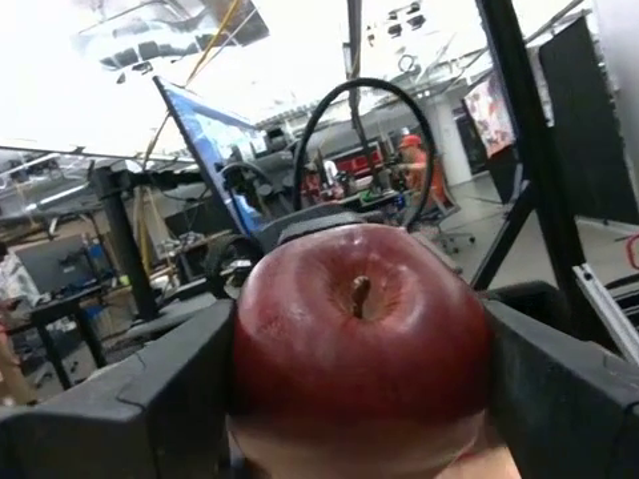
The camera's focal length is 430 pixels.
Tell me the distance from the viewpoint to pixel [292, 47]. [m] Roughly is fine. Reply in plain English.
The camera sees pixel [292, 47] at a depth of 4.6 meters.

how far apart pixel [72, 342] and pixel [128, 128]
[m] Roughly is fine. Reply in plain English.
Between pixel [72, 342] and pixel [128, 128], the distance is 2.3 meters.

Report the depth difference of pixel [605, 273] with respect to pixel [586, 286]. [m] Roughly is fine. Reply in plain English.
In this image, pixel [605, 273] is behind pixel [586, 286] by roughly 2.5 meters.

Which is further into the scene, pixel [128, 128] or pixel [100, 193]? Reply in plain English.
Looking at pixel [128, 128] and pixel [100, 193], the one further back is pixel [128, 128].

